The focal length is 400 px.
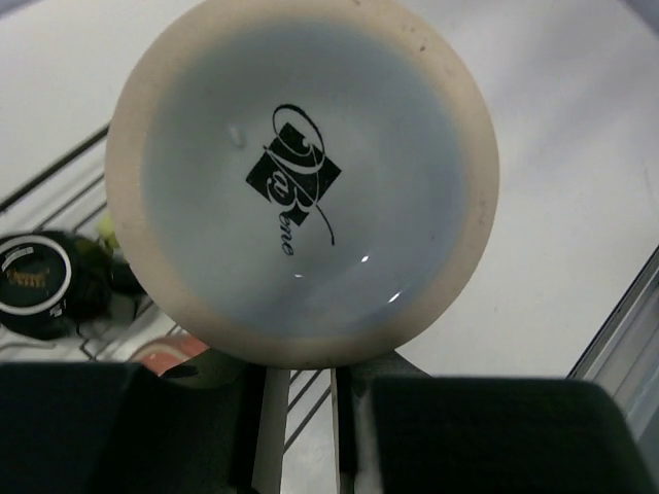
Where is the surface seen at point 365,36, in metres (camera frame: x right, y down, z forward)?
(0.006, -0.032, 0.061)

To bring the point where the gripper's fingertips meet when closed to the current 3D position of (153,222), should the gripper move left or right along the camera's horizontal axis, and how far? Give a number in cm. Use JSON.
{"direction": "left", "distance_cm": 2.3}

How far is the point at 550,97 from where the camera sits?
0.55 meters

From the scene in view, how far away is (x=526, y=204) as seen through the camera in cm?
49.7

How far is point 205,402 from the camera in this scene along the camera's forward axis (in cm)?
4.5

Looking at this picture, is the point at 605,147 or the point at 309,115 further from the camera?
the point at 605,147

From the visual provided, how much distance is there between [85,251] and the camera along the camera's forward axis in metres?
0.26

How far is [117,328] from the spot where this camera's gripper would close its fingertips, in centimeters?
29.0

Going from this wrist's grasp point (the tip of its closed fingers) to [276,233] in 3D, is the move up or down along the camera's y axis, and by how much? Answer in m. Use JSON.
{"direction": "up", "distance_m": 0.021}

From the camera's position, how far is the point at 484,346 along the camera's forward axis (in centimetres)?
44.0

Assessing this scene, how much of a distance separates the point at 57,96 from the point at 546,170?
0.57m

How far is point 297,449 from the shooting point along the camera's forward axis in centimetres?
37.4

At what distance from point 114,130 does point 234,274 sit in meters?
0.03

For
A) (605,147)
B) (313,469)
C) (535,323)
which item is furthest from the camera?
(605,147)

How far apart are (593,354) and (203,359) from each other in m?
0.52

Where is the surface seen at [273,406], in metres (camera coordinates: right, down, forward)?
(-0.012, 0.034, 0.086)

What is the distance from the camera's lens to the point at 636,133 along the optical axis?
0.57 metres

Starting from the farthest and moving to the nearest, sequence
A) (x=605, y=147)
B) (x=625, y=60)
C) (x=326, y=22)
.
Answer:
(x=625, y=60) > (x=605, y=147) > (x=326, y=22)

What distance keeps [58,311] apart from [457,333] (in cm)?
36.5

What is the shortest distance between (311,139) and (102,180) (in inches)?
15.62

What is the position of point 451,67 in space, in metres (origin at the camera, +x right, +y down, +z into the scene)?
(0.019, -0.028, 0.062)

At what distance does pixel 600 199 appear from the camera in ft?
1.72

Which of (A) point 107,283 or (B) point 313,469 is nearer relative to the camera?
(A) point 107,283

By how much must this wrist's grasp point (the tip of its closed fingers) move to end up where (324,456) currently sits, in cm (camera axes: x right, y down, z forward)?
(0.3, 17.8, 22.9)

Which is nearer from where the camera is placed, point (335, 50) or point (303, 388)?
point (335, 50)

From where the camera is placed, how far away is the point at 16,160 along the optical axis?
38.5 centimetres
